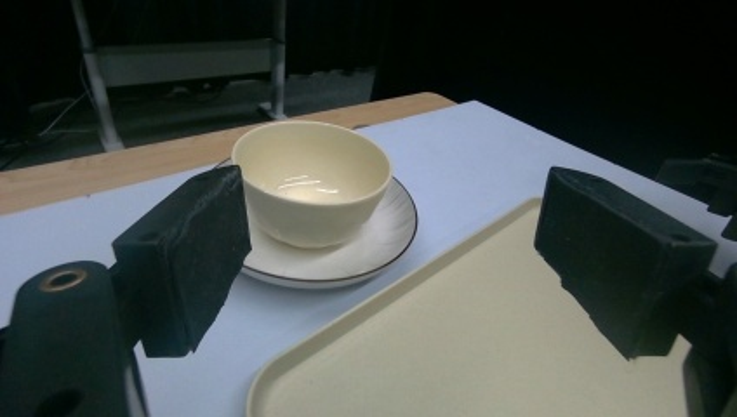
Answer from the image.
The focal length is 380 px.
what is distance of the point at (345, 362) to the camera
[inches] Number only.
9.0

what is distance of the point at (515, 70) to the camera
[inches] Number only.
40.0

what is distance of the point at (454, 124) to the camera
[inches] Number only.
22.6

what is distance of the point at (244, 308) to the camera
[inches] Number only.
9.9

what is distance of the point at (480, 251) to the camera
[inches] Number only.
13.3

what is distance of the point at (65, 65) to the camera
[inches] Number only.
52.3

